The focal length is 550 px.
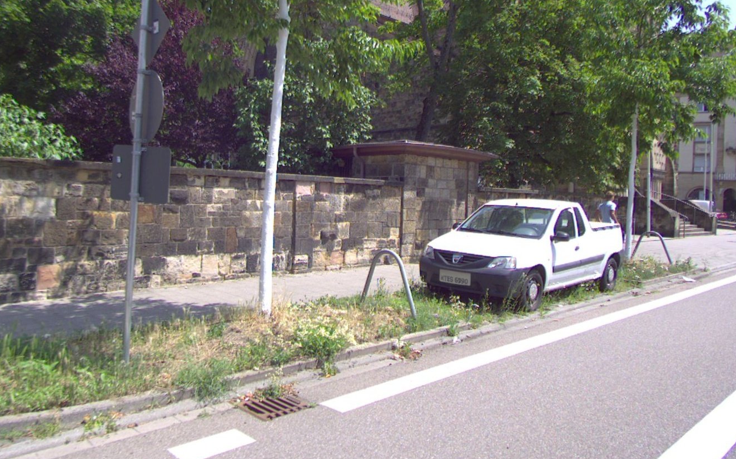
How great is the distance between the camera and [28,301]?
6.72 metres

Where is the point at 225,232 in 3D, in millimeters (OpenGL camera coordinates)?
(-2377, -43, -8986)

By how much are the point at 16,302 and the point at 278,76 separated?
441cm

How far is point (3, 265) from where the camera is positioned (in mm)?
6571

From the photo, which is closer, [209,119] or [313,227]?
[313,227]

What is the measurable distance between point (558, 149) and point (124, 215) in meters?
14.5

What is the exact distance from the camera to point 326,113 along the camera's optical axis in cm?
1315

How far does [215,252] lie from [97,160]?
19.3 ft

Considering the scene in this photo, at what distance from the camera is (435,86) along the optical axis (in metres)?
16.2

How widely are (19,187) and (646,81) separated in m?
11.3

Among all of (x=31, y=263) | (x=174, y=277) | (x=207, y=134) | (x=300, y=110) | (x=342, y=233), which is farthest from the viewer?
(x=300, y=110)

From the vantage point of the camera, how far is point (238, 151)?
12.5m

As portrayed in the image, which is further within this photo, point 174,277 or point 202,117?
point 202,117

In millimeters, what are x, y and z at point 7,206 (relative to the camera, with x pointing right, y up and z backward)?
(-4599, 267, -6568)

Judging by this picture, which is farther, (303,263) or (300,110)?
(300,110)

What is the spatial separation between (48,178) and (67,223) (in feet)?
2.12

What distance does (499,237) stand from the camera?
27.5 feet

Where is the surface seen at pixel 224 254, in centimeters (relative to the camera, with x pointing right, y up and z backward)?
(-239, -40, -902)

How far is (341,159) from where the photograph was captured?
13.6 meters

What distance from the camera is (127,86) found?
1200cm

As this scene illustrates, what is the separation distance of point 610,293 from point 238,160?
26.5 ft

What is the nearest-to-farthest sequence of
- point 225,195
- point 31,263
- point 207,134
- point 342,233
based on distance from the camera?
point 31,263 → point 225,195 → point 342,233 → point 207,134

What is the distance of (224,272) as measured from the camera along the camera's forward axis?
29.7 feet
